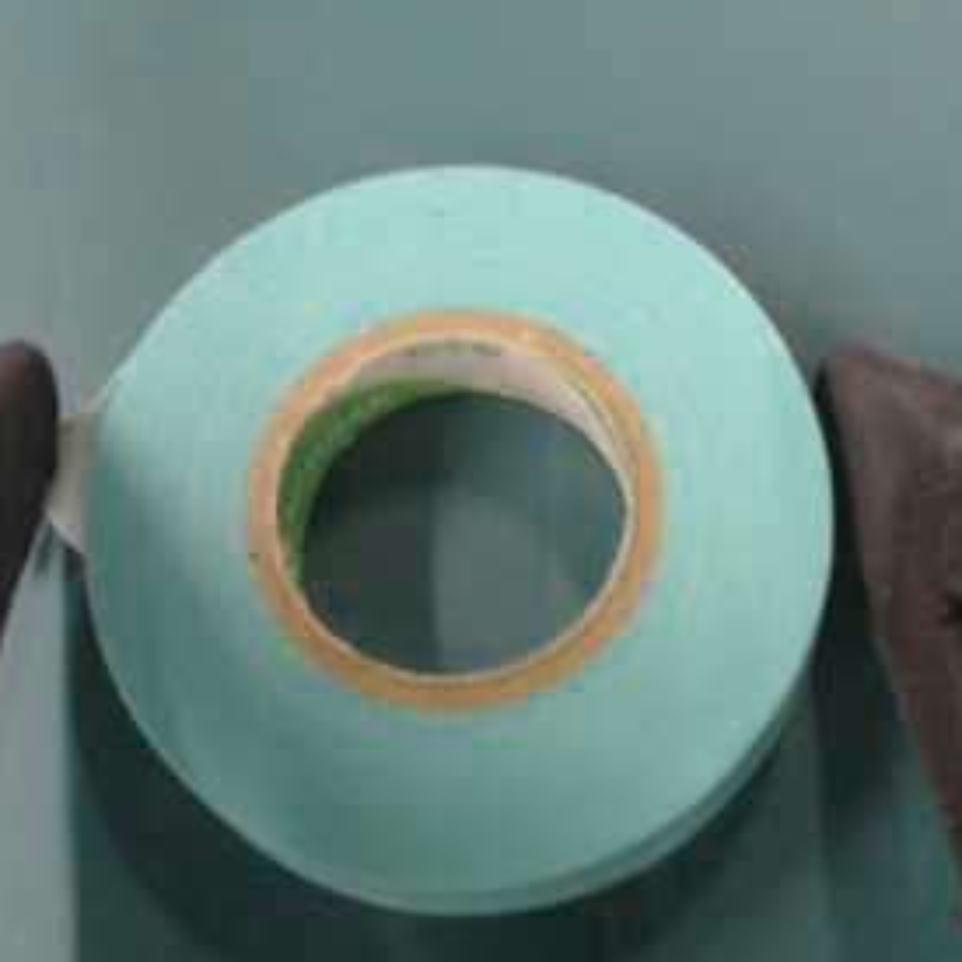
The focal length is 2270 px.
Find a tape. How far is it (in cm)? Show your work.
Position in the image: (505, 788)
Endpoints: (202, 274), (727, 798)
Apparent span = sqrt((727 - 202)^2 + (798 - 274)^2) = 742 px
True span: about 5.4 cm
Distance from the camera = focal length * true span / apparent span = 2270 * 5.4 / 742 = 16.5 cm
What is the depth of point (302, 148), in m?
0.183
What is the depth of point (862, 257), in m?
0.174
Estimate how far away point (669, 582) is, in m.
0.157
